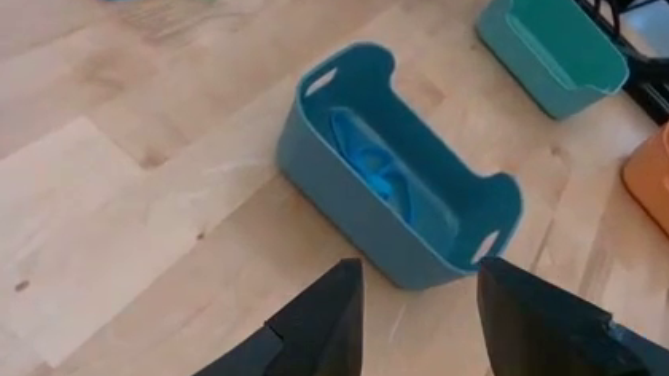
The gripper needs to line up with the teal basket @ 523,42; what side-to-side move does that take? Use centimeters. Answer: right by 13.6
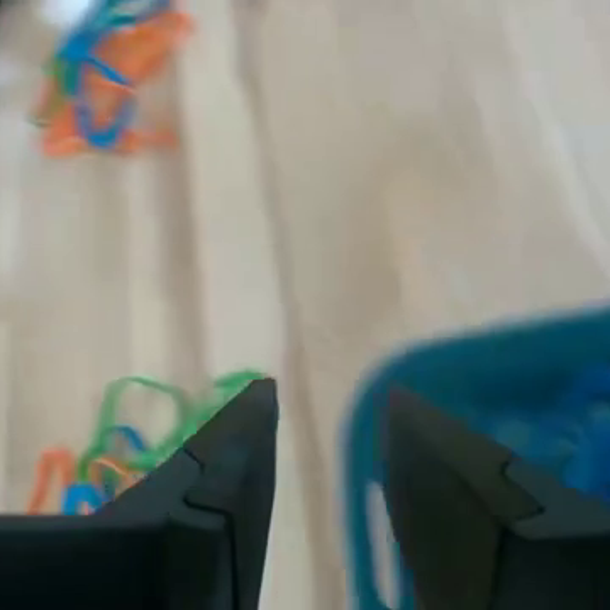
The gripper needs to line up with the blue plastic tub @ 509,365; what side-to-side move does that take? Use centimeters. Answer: right by 5.6
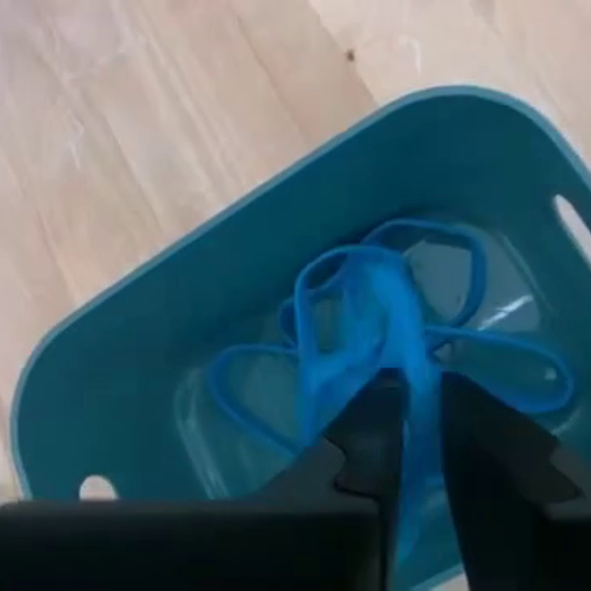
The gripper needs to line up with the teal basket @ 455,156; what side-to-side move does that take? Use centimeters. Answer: right by 1.1
